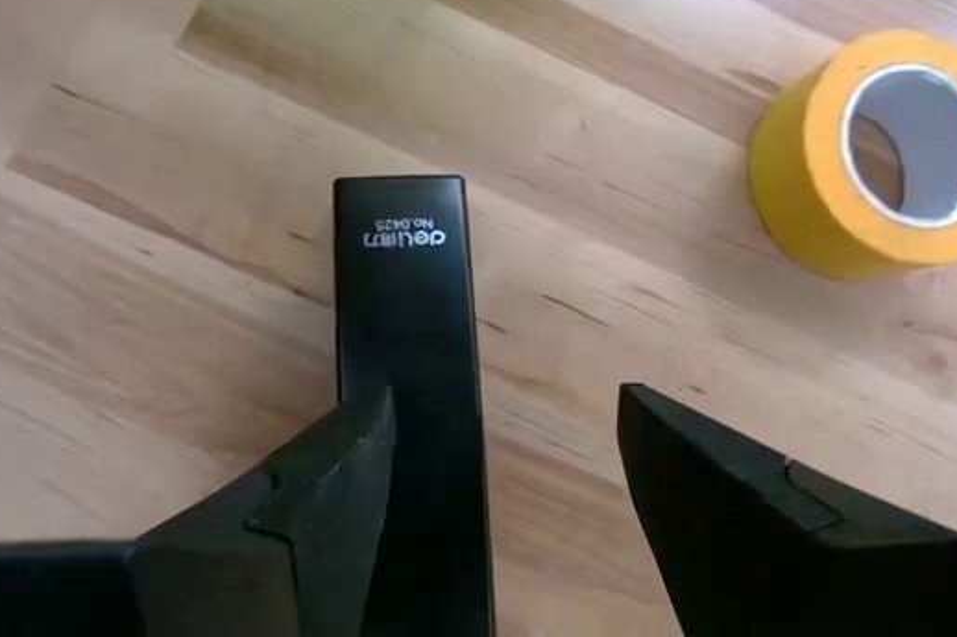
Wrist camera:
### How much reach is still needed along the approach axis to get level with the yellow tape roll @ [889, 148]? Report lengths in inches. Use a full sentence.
The gripper's remaining advance to be level with the yellow tape roll @ [889, 148] is 3.3 inches.

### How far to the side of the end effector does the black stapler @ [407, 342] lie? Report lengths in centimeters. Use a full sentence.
The left/right gap between the gripper fingers and the black stapler @ [407, 342] measures 2.0 centimeters to the left.

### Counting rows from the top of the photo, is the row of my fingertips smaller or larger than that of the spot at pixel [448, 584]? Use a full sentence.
The row number is smaller for the fingertips.

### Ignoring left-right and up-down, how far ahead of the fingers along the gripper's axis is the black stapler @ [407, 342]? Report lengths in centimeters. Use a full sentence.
Ignoring sideways offset, the black stapler @ [407, 342] is ahead of the fingertips along the tool axis by 1.2 centimeters.

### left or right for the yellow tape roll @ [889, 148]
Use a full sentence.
Relative to the gripper, the yellow tape roll @ [889, 148] is on the right.

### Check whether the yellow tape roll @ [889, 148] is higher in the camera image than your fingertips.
Yes.

